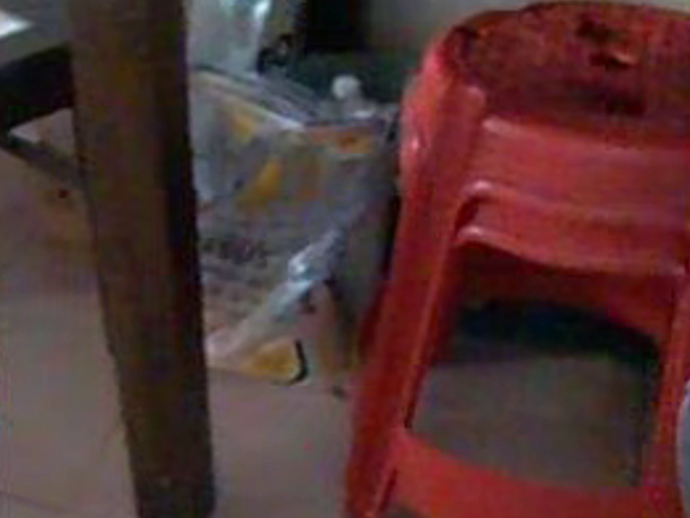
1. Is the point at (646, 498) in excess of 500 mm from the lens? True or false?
True
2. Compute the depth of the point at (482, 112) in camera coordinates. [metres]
0.830 m
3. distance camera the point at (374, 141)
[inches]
42.2 in
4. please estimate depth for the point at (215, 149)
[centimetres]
109.9 cm
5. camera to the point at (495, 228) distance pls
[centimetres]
83.8 cm
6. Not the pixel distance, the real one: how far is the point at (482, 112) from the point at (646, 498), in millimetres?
359 mm
